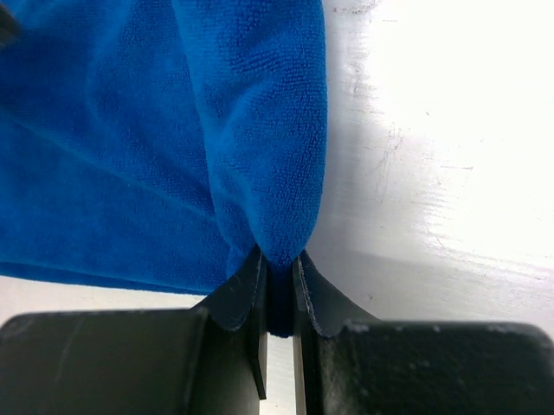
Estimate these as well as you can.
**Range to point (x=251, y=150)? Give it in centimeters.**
12.7 cm.

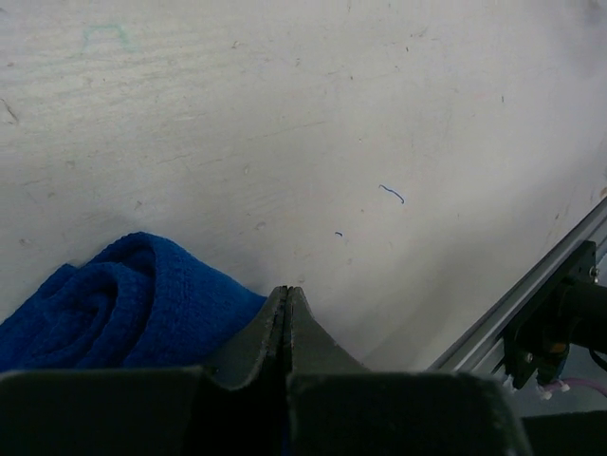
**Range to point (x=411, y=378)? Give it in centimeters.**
3.3 cm.

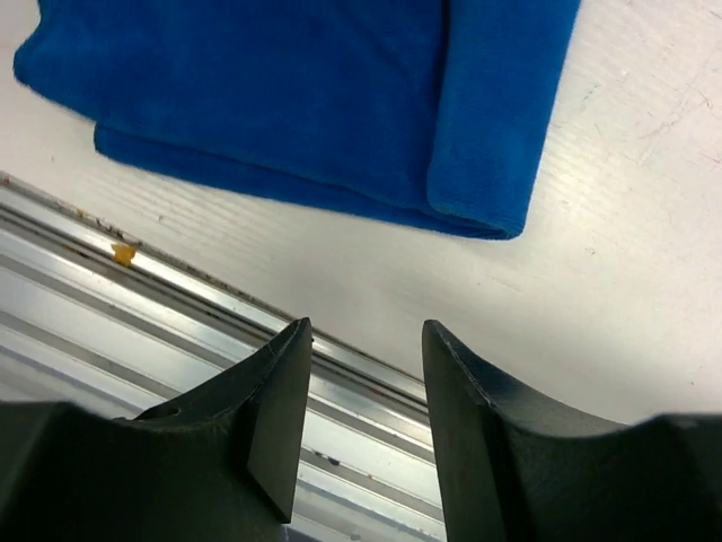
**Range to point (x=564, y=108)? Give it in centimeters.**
20.2 cm.

